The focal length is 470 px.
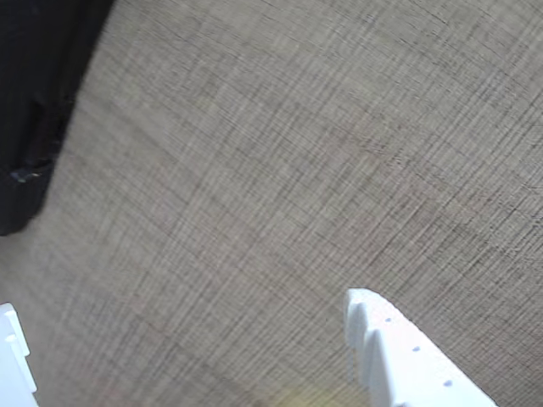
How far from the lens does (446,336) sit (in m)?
0.146

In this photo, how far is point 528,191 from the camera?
0.119 m

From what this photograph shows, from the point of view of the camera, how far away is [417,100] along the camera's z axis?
117mm

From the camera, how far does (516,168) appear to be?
11.7 centimetres

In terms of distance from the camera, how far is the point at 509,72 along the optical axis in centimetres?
10.7
